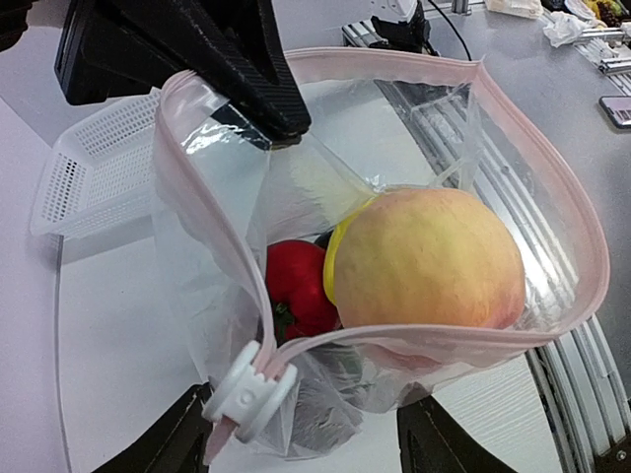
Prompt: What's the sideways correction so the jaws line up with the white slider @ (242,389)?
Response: 1.4 cm left, roughly.

